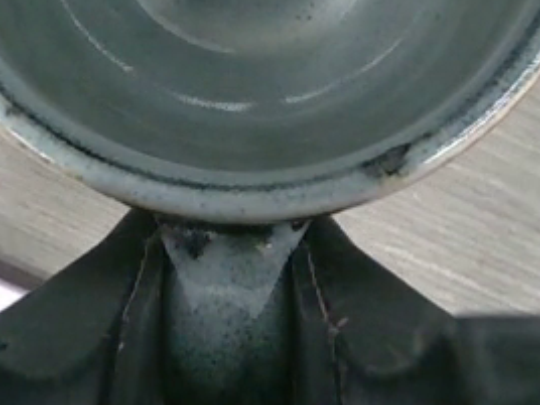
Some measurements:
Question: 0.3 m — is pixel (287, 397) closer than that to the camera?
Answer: Yep.

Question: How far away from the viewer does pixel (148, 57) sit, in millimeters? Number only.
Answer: 118

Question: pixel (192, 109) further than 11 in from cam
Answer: Nope.

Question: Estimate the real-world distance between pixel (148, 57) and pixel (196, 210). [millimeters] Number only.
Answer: 40

